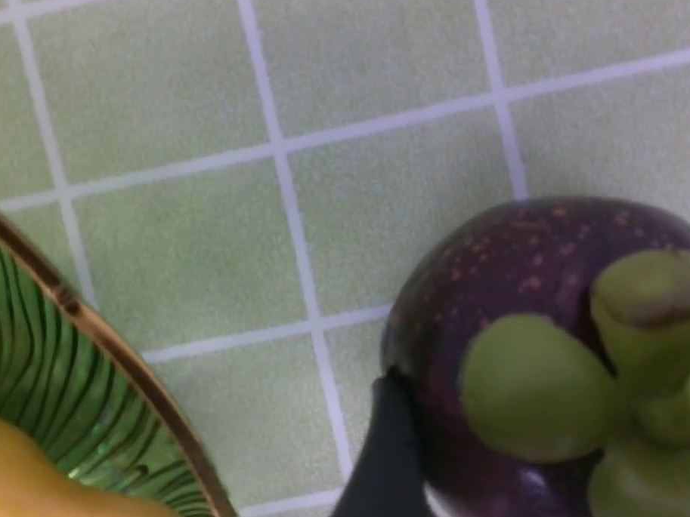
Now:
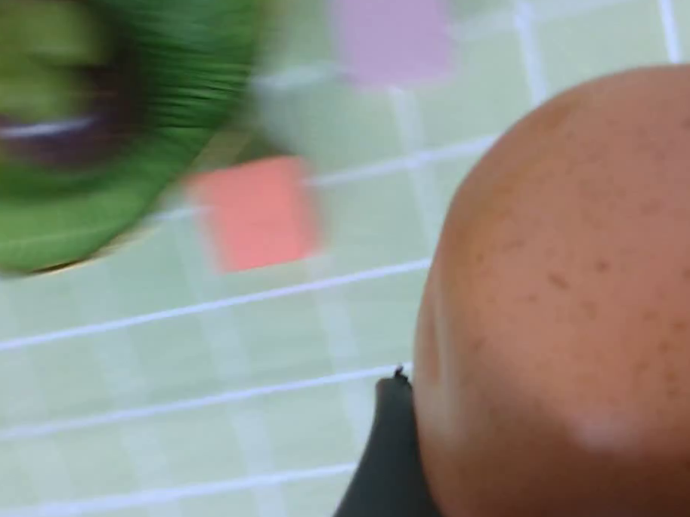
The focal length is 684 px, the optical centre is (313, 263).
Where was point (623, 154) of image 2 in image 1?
moved
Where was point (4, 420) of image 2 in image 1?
out of view
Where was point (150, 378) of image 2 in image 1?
out of view
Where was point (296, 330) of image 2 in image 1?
out of view
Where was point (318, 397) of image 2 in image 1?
out of view
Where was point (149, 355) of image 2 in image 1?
out of view
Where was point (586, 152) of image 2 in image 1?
moved
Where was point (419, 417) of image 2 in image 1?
on the gripper
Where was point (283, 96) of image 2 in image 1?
out of view
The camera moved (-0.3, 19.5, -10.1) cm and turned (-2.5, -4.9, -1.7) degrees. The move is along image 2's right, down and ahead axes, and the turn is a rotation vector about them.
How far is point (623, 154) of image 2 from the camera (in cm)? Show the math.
Same point in image 1: it moved, so can't triangulate
Depth by eye ≈ 7.7 cm
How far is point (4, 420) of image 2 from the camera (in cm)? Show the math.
Same point in image 1: out of view, so can't triangulate
Depth by eye ≈ 30.3 cm
